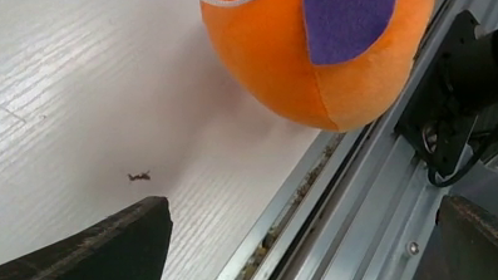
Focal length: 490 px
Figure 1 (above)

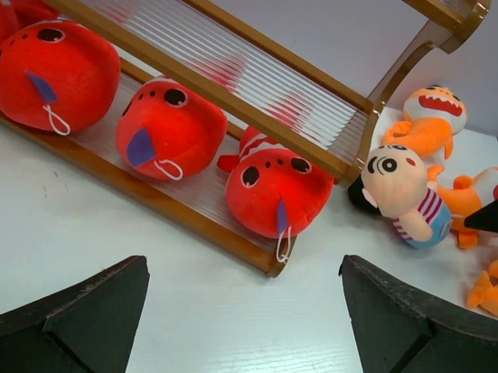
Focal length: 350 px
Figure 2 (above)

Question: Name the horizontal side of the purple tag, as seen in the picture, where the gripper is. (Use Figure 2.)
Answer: Right.

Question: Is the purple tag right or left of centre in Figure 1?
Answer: Right.

